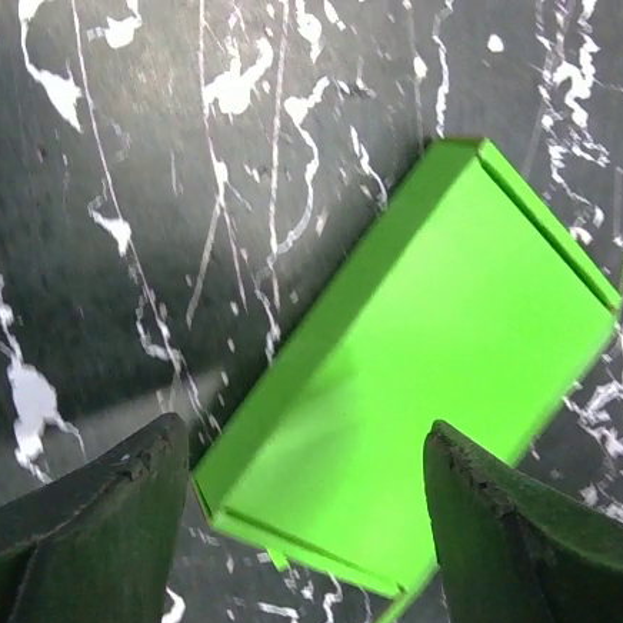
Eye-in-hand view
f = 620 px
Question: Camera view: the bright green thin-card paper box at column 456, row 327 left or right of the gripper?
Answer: right

